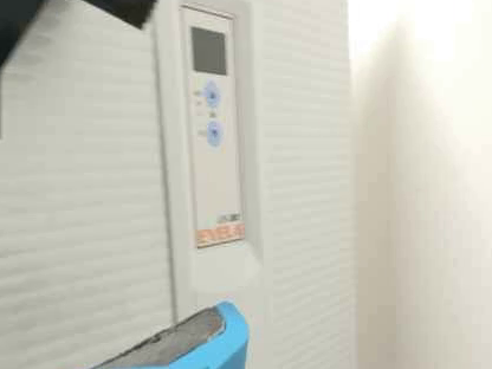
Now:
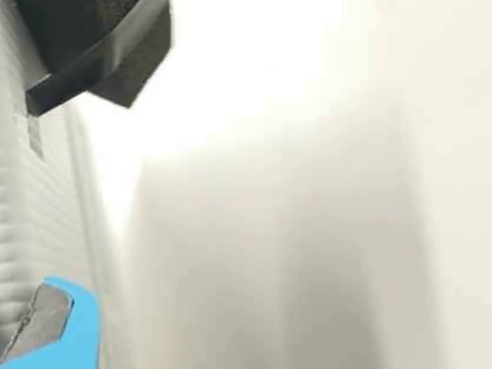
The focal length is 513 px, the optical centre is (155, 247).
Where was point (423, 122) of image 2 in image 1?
out of view
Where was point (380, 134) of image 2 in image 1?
out of view
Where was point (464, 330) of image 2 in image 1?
out of view
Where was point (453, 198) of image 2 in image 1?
out of view
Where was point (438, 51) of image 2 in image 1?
out of view
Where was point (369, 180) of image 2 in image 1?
out of view
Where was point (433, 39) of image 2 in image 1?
out of view
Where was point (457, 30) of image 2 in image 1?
out of view
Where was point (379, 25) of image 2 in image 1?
out of view
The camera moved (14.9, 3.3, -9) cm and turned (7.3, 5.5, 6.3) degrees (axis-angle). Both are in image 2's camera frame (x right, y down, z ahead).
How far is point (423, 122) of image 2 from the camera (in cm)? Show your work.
Match in image 1: out of view, so can't triangulate
Estimated depth: about 29.8 cm
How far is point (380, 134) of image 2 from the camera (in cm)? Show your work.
Match in image 1: out of view, so can't triangulate
Estimated depth: about 30.7 cm
